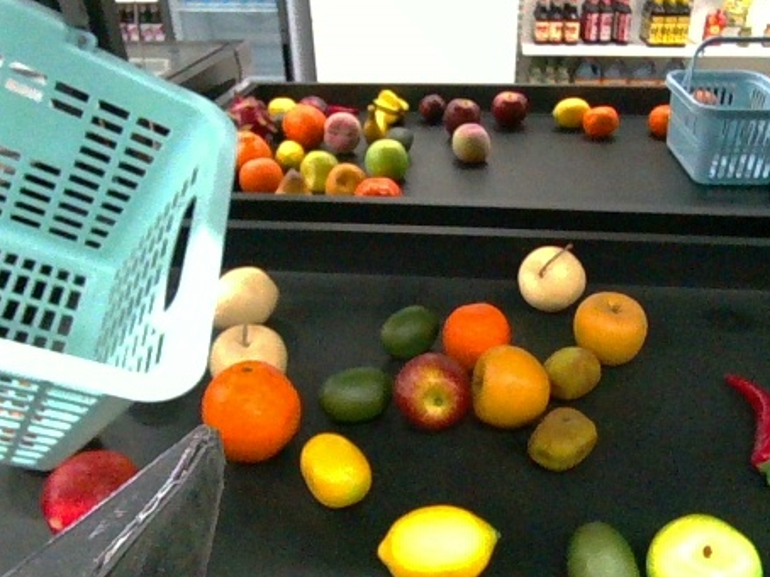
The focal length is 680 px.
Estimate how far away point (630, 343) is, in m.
0.813
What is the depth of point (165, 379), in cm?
40.7
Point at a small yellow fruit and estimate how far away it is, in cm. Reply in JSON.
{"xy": [338, 469], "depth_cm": 61.7}
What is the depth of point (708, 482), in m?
0.663
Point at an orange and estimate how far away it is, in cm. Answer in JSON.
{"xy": [253, 411], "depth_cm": 64.6}
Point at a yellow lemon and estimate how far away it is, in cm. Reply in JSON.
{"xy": [438, 550], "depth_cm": 53.2}
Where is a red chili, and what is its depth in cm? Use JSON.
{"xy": [760, 418], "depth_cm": 72.8}
